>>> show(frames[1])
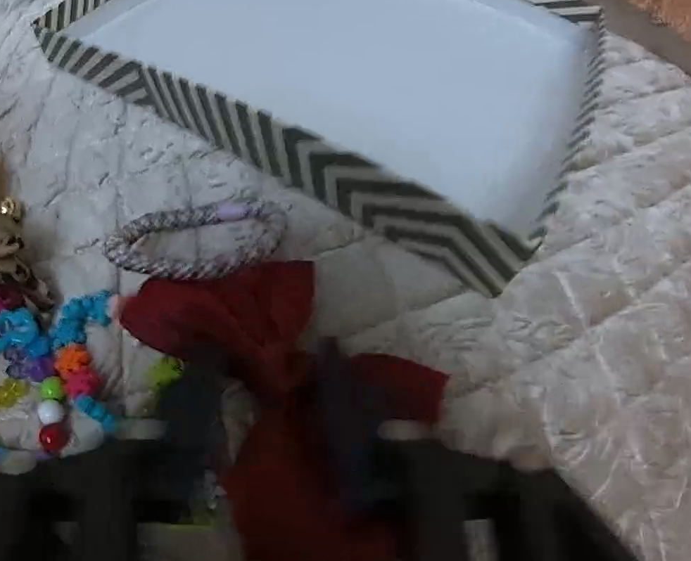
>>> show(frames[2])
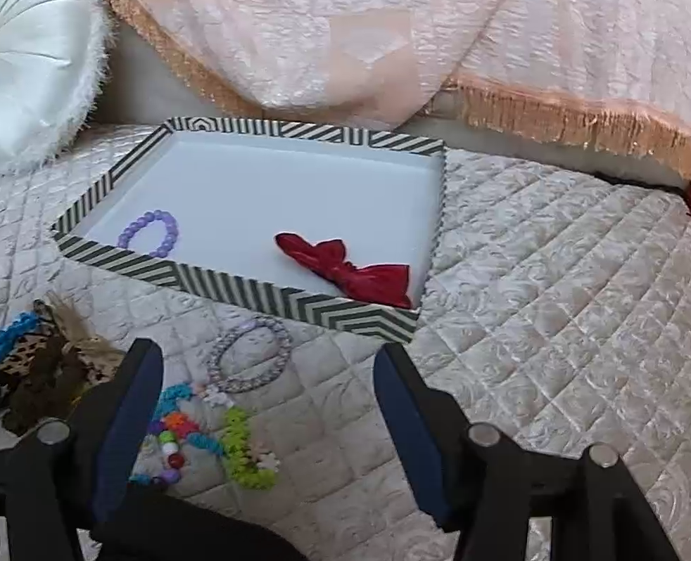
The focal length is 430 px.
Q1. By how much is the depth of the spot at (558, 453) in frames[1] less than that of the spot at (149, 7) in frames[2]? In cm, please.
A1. 32.3 cm.

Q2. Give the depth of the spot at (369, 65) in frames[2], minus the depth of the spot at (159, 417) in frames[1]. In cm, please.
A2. 32.9 cm.

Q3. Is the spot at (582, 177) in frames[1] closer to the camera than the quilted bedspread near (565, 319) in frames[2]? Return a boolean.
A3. True

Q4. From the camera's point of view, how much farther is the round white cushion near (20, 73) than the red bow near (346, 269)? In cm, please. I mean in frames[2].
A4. 8.4 cm.

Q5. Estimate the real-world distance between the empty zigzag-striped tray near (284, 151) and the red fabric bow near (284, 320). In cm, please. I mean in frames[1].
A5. 6.3 cm.

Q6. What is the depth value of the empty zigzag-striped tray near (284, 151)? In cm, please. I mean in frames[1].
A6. 15.2 cm.

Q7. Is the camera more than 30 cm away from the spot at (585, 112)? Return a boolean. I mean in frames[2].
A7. True

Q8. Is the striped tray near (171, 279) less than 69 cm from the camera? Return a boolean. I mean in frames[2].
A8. True

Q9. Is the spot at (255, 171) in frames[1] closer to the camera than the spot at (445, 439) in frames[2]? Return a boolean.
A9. False

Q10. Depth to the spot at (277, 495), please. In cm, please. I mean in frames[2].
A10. 21.8 cm.

